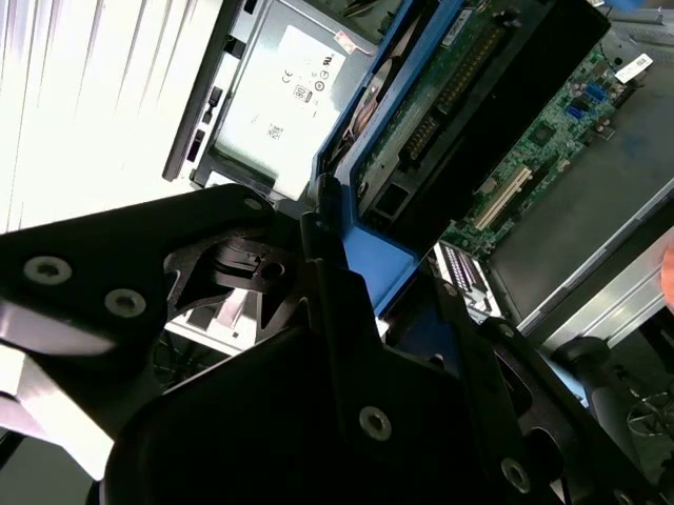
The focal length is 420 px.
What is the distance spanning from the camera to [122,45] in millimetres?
428

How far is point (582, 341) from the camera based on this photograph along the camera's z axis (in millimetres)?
605

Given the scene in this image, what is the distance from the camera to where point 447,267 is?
0.446 metres

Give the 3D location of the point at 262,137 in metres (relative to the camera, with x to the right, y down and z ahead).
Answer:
(-0.054, -0.084, 0.310)

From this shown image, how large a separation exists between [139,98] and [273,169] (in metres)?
0.238

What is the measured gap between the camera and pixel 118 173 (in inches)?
19.82

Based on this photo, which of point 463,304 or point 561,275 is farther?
point 561,275

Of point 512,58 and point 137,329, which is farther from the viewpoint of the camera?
point 512,58

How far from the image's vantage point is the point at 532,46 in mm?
107

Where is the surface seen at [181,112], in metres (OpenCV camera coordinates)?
(-0.107, -0.096, 0.288)

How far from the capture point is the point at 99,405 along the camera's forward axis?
0.063 meters

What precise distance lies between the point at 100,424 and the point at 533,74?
4.87 inches

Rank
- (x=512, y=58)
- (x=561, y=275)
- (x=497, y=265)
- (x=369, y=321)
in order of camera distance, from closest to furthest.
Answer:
(x=369, y=321) < (x=512, y=58) < (x=561, y=275) < (x=497, y=265)

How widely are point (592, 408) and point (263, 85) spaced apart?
0.599m

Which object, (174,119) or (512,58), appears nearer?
(512,58)

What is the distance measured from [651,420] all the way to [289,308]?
2250 mm

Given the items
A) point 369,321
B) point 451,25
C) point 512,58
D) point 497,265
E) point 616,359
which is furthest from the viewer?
point 616,359

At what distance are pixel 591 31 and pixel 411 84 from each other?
56mm

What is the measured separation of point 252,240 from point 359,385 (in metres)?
0.049

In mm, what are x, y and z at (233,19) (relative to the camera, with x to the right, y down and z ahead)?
(-64, -145, 259)

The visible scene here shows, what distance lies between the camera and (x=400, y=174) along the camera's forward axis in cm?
13.0

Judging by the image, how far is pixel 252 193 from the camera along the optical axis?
112 mm

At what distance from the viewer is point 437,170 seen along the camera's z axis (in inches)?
4.93
